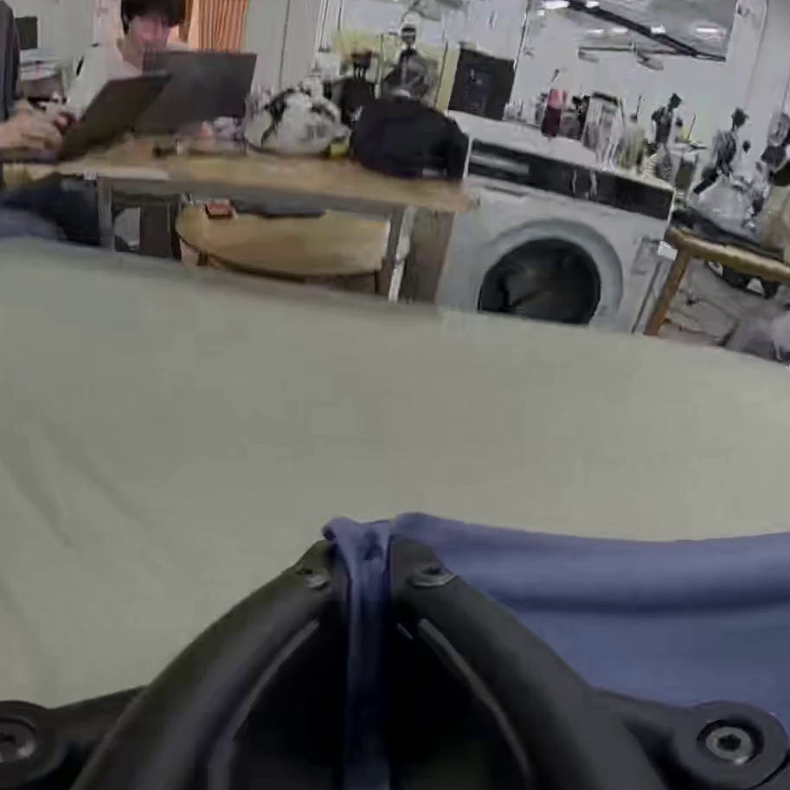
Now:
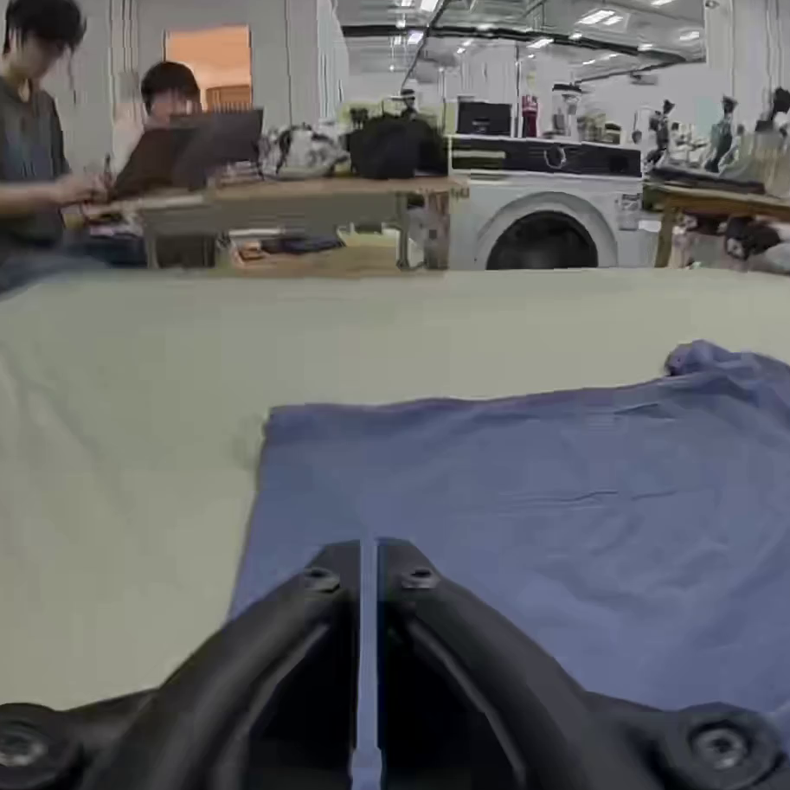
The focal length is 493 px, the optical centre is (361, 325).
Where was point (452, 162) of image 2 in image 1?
[468, 166]
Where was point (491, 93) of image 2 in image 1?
[494, 43]
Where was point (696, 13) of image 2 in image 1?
[723, 14]
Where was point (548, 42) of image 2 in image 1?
[562, 5]
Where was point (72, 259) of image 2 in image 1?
[16, 215]
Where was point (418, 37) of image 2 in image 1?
out of view
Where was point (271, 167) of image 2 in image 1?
[256, 134]
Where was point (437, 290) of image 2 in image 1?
[434, 347]
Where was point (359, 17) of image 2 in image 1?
out of view
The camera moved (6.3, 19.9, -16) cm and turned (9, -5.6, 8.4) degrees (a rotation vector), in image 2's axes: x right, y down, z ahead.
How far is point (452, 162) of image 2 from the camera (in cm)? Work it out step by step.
Match in image 1: (468, 166)
Lens distortion: too large to triangulate
Estimated depth: about 124.8 cm
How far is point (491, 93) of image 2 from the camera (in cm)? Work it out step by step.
Match in image 1: (494, 43)
Lens distortion: too large to triangulate
Estimated depth: about 740.9 cm
